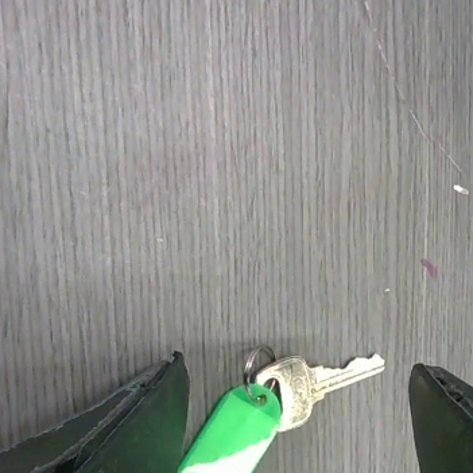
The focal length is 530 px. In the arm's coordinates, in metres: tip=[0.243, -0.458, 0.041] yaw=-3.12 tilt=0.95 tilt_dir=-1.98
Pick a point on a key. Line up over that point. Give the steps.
Key: pixel (303, 383)
Going straight down, the gripper lands at: (267, 364)
Error right in the picture ≈ 0.014 m
Error up in the picture ≈ -0.007 m
Picture right, in the arm's axes = (cos(yaw), sin(yaw)) = (cos(-3.12), sin(-3.12)) = (-1.000, -0.022)
Picture up, in the arm's axes = (-sin(yaw), cos(yaw)) = (0.022, -1.000)
Move = error right * picture right + error up * picture up = 0.014 * (-1.000, -0.022) + (-0.007) * (0.022, -1.000) = (-0.014, 0.007) m
Goal = tip + move = (0.243, -0.458) + (-0.014, 0.007) = (0.229, -0.451) m
Distance to move = sqrt((-0.014)^2 + 0.007^2) = 0.016 m
Already lined up (within 0.02 m)? 0.016 < 0.02, so yes
